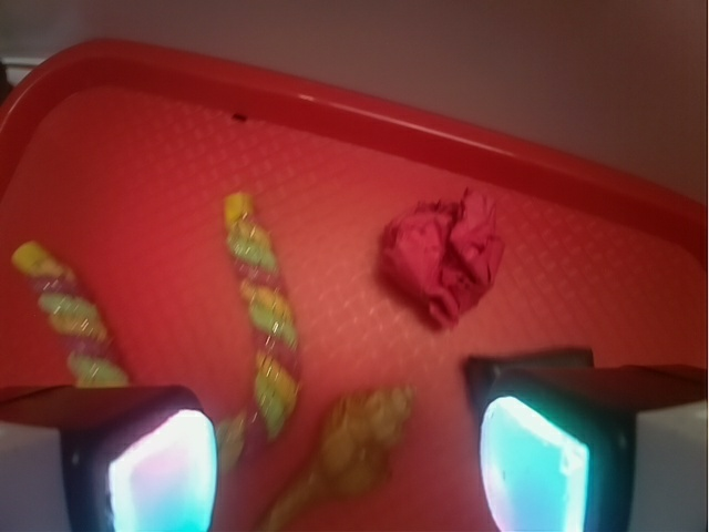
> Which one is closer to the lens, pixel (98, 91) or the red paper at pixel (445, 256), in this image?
The red paper at pixel (445, 256)
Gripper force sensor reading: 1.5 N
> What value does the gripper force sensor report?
The gripper force sensor reports 1.5 N.
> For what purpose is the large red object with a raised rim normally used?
Holding or carrying items
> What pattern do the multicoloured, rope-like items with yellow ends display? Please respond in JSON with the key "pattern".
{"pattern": "spiral twist"}
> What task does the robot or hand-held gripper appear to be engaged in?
Picking up objects
